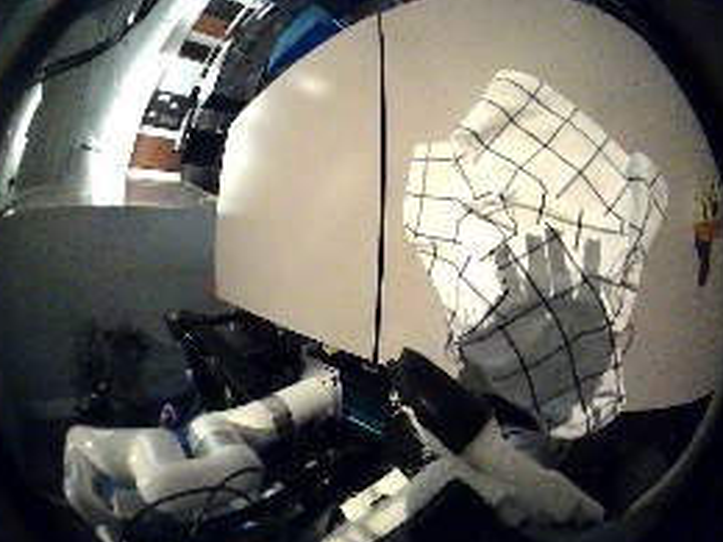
The point at column 479, row 170 vs the cloth at column 540, row 204: is the first one farther from the camera? (Use "not visible" if it's out of view.)
Answer:
Yes
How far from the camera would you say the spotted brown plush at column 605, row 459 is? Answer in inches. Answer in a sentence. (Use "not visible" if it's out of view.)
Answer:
not visible
From the camera, how far is the point at column 251, row 371? Answer in inches. Answer in a sentence.
Answer:
It's roughly 21.9 inches from the lens.
